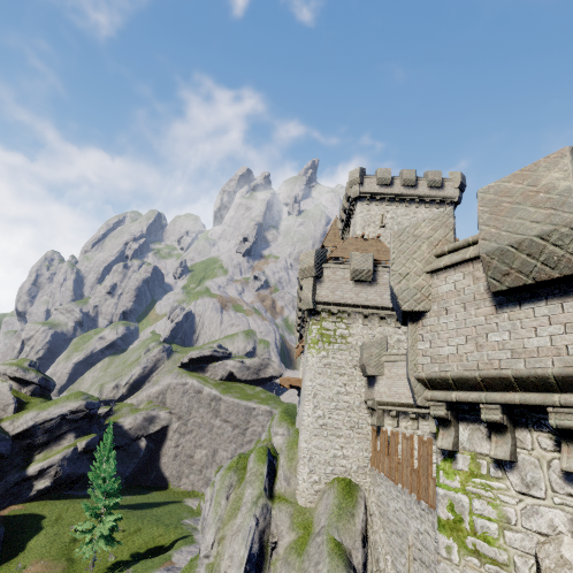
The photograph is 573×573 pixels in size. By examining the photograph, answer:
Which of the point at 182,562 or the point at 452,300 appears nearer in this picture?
the point at 452,300

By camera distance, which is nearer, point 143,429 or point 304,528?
point 304,528

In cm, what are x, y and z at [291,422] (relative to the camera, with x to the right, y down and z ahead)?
(51, 1624, 4299)

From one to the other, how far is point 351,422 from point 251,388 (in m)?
44.7

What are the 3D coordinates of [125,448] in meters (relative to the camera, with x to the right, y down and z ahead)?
(-25.65, 25.89, 55.44)

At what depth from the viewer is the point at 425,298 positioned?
25.1 ft

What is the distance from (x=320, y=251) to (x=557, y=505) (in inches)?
797

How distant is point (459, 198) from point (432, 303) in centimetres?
3695

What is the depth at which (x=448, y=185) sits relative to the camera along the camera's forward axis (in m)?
40.5

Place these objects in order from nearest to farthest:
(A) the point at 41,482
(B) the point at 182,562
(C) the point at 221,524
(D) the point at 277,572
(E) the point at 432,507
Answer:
(E) the point at 432,507 → (D) the point at 277,572 → (C) the point at 221,524 → (B) the point at 182,562 → (A) the point at 41,482

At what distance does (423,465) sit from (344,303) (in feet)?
39.2

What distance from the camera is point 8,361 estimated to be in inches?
2150

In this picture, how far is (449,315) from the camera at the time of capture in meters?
7.15

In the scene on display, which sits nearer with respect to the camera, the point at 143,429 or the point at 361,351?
the point at 361,351

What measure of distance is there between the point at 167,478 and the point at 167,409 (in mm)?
10905

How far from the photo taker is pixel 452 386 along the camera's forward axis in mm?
6786

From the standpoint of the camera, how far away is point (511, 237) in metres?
5.93

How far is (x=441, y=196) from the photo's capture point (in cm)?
4009

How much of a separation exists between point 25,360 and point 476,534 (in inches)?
2561

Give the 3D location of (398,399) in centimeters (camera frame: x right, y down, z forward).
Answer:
(571, 589, 1926)

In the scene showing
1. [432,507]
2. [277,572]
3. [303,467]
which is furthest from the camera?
[303,467]

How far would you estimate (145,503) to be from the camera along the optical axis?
4751 cm

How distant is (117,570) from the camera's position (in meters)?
52.2
